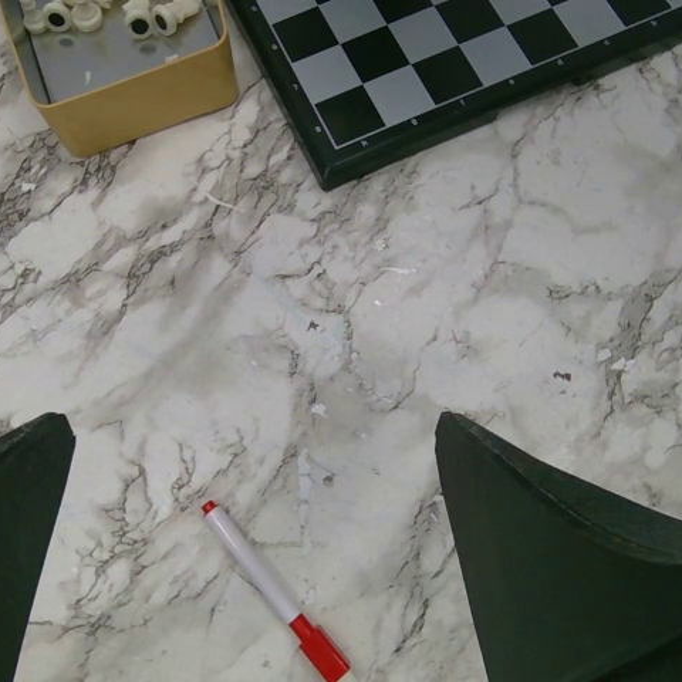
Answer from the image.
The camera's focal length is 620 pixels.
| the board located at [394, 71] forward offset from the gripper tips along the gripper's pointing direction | 27.7 cm |
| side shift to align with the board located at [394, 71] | Right: 7.7 cm |
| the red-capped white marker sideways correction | Right: 2.7 cm |
